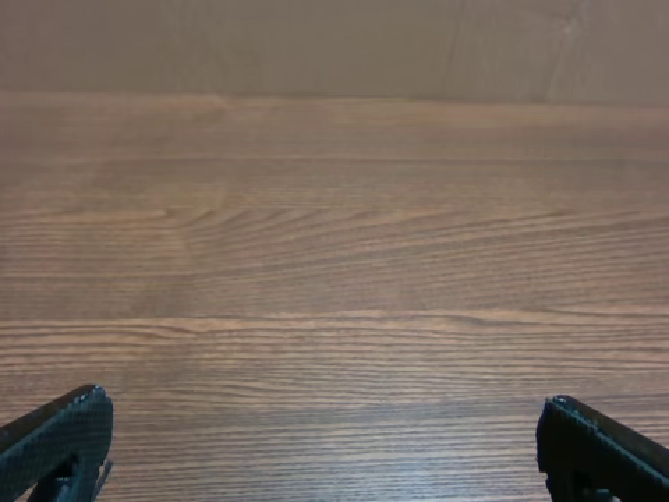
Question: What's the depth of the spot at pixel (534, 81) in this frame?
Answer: ~61.6 cm

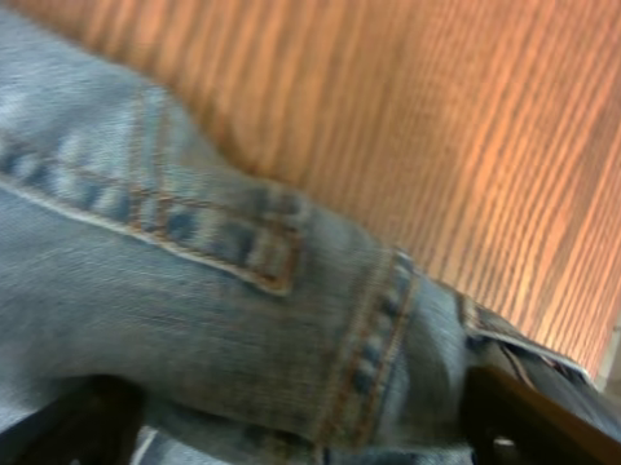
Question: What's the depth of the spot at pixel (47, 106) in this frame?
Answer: ~9.4 cm

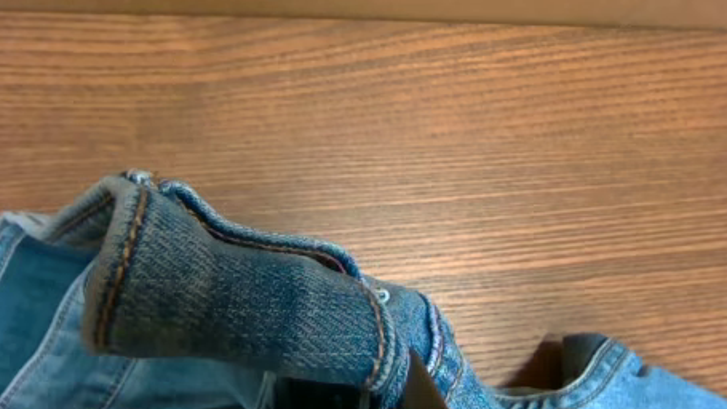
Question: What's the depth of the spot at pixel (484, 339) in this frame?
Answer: ~28.4 cm

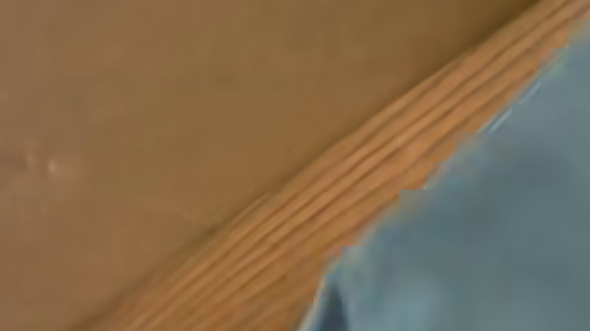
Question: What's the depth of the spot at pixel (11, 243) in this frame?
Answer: ~34.3 cm

